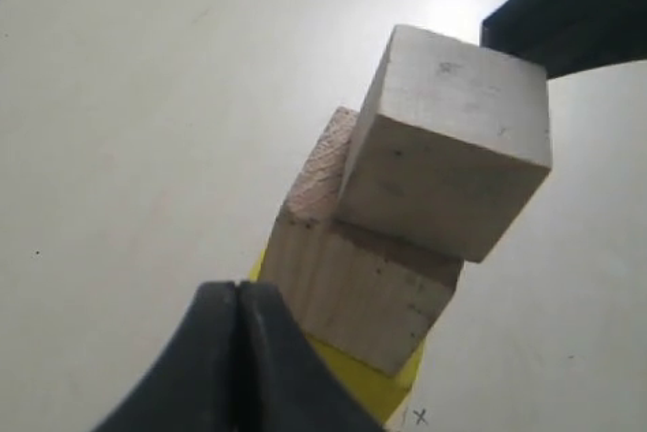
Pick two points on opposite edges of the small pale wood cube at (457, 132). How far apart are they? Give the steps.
Real size ≈ 5.3 cm
Edge pixels: (421, 245), (484, 49)
Size in pixels = √((484 - 421)² + (245 - 49)²) = 206 px
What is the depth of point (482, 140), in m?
0.153
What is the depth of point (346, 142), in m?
0.200
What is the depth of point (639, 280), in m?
0.439
